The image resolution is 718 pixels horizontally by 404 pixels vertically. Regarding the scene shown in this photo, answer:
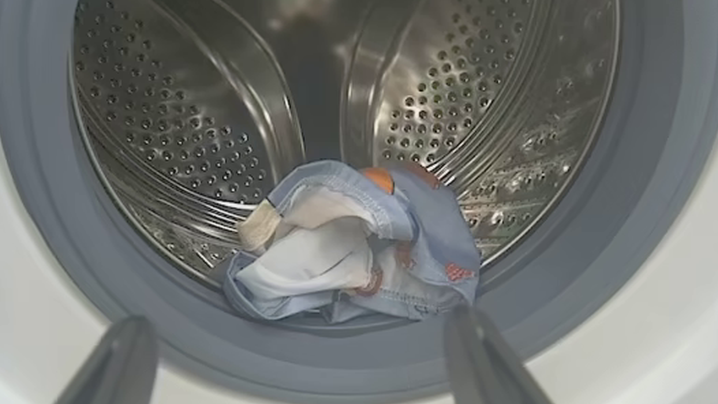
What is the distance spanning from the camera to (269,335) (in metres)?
0.359

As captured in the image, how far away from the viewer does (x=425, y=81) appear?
580 millimetres

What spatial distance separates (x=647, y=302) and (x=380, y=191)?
0.155 metres

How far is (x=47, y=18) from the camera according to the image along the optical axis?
0.230m

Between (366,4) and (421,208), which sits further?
(366,4)

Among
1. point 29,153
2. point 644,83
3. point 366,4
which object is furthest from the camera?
point 366,4

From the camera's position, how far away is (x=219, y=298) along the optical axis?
13.88 inches

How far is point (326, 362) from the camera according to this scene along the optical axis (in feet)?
1.177

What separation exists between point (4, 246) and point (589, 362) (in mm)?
305

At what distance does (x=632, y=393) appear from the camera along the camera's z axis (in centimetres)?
38.3

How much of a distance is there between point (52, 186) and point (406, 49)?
0.377 meters

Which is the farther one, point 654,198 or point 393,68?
point 393,68

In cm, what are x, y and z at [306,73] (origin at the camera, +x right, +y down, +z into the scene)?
(-4.7, -11.4, 58.8)

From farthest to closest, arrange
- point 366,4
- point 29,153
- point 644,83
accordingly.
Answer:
point 366,4, point 644,83, point 29,153

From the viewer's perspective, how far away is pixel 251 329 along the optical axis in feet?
1.163

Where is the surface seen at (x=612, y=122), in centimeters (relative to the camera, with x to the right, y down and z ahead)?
(12.8, -4.0, 34.5)

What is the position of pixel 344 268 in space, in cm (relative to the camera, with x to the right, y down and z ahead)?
(-0.8, 3.8, 37.4)

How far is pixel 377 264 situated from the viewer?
0.385 metres

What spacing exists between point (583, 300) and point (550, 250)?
3.2 cm

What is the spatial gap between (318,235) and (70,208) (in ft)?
0.455

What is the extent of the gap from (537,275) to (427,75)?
0.863 ft

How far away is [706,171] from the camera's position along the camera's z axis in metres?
0.332

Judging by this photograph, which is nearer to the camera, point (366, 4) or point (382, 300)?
point (382, 300)
